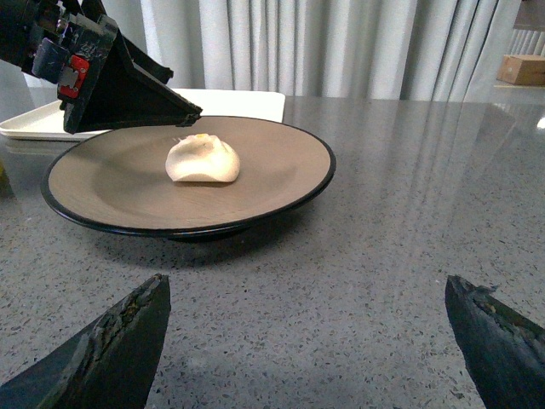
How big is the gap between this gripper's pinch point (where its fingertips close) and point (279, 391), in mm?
84

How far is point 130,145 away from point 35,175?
0.408 ft

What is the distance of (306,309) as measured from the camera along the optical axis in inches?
7.86

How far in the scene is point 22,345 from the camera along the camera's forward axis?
176 millimetres

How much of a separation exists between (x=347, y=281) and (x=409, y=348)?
5.6cm

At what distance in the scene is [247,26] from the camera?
2.058 feet

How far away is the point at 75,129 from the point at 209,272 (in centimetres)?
12.9

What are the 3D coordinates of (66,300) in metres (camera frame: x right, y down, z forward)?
(-0.124, 0.055, 0.203)

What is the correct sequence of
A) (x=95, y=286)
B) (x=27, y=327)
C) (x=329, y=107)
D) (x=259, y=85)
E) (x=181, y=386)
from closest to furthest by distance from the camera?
(x=181, y=386) → (x=27, y=327) → (x=95, y=286) → (x=329, y=107) → (x=259, y=85)

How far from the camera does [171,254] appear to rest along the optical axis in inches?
9.52

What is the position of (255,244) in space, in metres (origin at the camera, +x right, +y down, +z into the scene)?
(-0.013, 0.026, 0.254)

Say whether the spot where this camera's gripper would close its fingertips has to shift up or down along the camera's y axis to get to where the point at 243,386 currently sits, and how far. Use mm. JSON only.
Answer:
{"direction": "down", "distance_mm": 61}

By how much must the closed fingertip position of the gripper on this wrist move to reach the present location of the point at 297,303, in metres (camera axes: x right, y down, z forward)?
(0.007, 0.035, 0.103)

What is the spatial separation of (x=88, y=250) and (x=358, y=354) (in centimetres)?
19.8

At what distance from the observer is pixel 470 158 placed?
1.359 feet

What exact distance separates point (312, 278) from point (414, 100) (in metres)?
0.61

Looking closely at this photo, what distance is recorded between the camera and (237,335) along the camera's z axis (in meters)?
0.18

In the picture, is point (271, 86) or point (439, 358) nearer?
point (439, 358)

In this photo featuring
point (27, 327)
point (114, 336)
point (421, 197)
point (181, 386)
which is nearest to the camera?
point (114, 336)

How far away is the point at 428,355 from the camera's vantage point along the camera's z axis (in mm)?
174

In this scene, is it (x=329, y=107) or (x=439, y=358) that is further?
(x=329, y=107)

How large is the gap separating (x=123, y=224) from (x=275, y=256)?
0.340 feet

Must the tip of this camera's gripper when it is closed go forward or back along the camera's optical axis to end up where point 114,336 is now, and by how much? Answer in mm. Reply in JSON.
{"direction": "back", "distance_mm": 28}

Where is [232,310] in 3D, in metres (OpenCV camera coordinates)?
(-0.024, 0.060, 0.198)

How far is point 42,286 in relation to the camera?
0.21 meters

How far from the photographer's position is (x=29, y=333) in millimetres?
182

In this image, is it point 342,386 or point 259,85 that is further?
point 259,85
